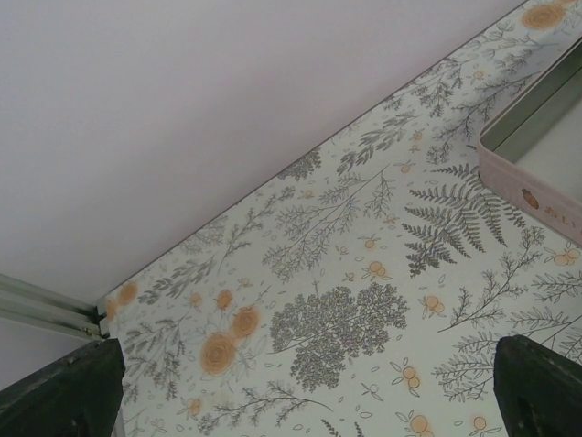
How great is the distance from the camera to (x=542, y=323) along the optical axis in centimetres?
29.2

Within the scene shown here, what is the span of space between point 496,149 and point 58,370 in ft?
1.262

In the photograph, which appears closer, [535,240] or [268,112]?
[535,240]

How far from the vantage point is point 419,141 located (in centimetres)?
41.1

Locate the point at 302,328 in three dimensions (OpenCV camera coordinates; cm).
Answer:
(1.1, 10.2, 37.0)

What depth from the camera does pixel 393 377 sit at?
1.044 ft

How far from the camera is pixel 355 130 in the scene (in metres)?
0.453

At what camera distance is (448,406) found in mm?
293

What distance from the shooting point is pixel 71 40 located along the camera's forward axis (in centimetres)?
30.2

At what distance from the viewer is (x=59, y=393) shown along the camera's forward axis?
73mm

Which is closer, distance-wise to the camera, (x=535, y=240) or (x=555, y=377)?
(x=555, y=377)

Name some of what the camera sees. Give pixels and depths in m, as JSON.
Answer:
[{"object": "back wall", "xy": [138, 90], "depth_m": 0.352}]

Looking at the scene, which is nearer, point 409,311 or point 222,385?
point 409,311

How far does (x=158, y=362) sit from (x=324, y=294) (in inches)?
7.63

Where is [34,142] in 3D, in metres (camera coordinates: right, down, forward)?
(-0.225, -0.066, 0.348)

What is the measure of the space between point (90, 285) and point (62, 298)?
0.111 feet

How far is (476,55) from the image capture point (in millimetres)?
431

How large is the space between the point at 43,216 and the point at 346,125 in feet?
1.134
